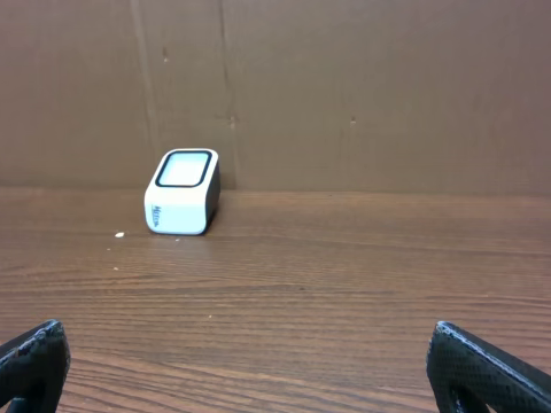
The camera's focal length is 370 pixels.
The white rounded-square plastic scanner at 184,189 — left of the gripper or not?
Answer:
yes
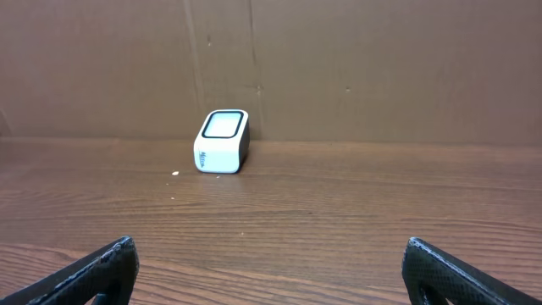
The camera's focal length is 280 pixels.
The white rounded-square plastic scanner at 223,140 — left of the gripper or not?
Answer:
yes
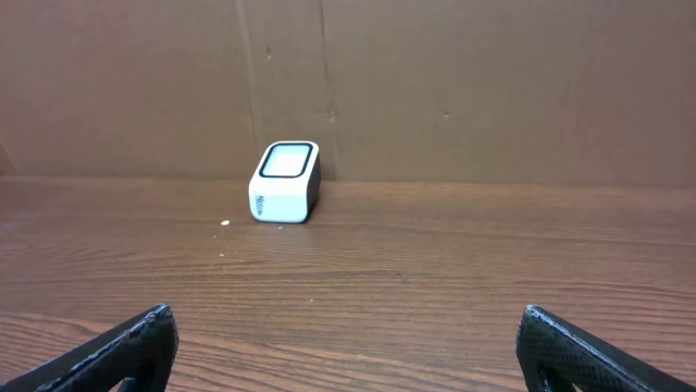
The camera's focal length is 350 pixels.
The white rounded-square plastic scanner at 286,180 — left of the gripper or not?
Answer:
yes
